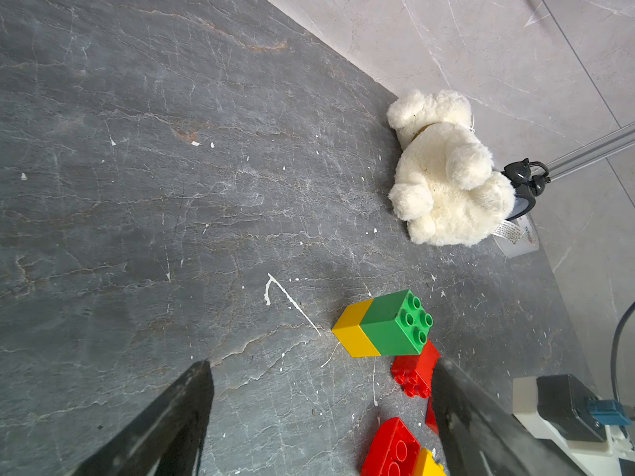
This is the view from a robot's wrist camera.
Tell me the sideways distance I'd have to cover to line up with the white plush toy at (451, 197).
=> 0.166 metres to the right
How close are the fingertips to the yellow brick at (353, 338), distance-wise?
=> 0.146 metres
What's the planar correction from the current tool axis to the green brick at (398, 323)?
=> 0.055 metres to the right and 0.056 metres down
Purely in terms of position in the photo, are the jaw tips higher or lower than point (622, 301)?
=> lower
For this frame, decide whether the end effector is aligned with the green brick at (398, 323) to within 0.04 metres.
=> no
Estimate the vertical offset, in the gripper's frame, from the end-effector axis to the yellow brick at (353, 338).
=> 0.098 metres down
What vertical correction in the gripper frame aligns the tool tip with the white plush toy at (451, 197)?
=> 0.034 metres down
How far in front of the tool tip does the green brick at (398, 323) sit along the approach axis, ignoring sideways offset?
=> 0.080 metres
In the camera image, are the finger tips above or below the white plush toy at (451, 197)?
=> below
